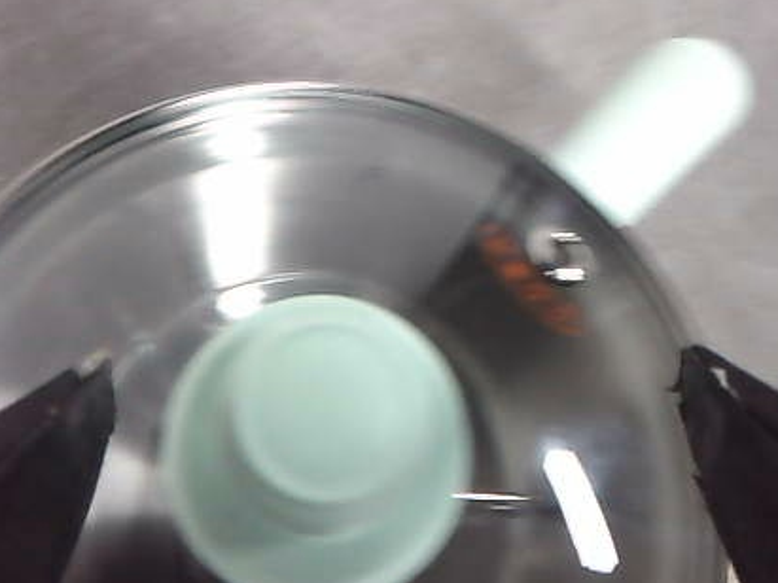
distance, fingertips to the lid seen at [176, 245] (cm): 10.1
